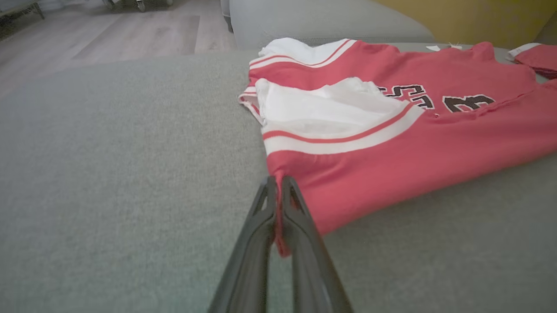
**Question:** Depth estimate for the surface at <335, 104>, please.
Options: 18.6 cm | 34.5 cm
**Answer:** 18.6 cm

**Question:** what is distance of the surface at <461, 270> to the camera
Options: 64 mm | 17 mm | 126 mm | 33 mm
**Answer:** 126 mm

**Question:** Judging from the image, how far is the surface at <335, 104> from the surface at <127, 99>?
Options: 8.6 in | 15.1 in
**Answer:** 8.6 in

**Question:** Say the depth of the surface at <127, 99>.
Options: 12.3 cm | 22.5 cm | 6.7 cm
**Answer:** 22.5 cm

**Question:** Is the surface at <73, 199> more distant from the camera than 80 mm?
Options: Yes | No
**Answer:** Yes

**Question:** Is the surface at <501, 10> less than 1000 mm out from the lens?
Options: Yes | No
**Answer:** Yes

